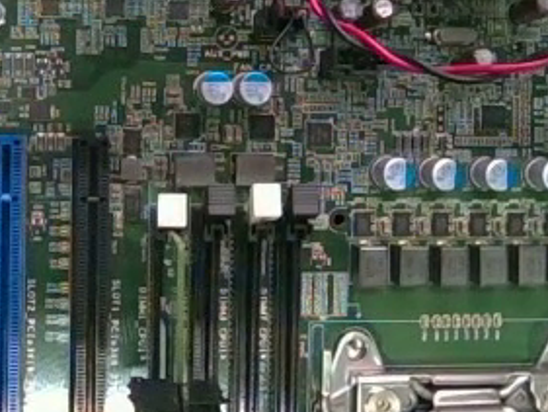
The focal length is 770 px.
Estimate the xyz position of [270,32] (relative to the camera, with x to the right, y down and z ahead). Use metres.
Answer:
(-0.001, -0.044, 0.193)

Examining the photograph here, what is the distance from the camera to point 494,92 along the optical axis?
0.21 metres

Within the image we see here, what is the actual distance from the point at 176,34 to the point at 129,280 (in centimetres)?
6.3

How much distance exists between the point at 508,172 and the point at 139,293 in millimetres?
98

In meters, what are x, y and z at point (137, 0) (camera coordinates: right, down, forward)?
(-0.034, -0.051, 0.187)

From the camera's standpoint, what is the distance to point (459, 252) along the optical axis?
0.681 feet

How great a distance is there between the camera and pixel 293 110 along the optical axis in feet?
0.65

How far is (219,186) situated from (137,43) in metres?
0.04

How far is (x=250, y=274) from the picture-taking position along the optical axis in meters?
0.20

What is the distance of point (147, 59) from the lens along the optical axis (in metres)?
0.19

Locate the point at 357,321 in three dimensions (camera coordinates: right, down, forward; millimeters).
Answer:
(21, 29, 208)

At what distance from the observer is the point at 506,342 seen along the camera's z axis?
0.22 meters

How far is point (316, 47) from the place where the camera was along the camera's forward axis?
19.9 centimetres

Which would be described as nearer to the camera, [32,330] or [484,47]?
[32,330]

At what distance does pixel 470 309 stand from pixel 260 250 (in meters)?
0.06

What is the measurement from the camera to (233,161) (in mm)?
196

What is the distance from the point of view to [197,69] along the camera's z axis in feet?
0.63

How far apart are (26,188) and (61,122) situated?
1.9cm

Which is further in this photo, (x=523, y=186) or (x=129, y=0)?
(x=523, y=186)

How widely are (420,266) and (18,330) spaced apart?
102 millimetres
